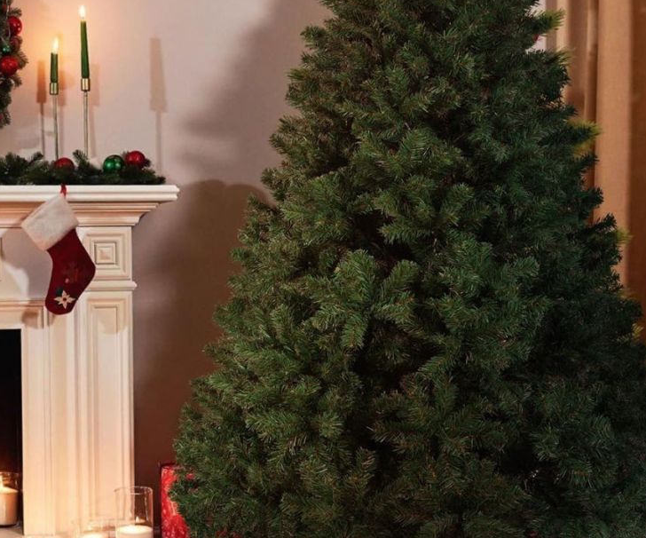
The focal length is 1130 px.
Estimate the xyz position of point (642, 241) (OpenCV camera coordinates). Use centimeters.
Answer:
(89, -8, 317)

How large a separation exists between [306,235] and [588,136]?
2.11 ft

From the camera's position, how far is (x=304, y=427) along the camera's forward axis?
7.30 ft

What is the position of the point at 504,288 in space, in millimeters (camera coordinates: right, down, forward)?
(340, 36, 2126)

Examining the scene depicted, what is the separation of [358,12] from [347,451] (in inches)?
35.3

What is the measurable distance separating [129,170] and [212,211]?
0.50m

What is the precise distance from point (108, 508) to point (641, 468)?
4.73 ft

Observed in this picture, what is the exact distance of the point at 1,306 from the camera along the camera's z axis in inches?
116

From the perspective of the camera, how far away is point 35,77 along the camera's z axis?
10.6 ft

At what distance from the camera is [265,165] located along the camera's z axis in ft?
11.3

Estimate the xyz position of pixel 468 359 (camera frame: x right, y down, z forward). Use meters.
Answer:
(0.27, 0.17, 2.14)

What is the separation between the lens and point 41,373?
118 inches

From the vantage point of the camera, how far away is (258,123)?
343 cm

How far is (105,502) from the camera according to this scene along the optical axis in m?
3.01

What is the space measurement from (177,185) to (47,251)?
1.93 ft

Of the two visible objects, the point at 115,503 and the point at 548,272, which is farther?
the point at 115,503

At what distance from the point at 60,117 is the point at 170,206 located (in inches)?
16.2

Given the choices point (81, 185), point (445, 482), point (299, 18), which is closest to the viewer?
point (445, 482)

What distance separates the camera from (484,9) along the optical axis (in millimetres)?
2228

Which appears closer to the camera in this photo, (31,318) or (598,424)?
(598,424)

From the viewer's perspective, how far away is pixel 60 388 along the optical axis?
3.00 m

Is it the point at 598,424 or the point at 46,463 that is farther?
the point at 46,463

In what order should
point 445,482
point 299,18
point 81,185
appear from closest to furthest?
point 445,482
point 81,185
point 299,18
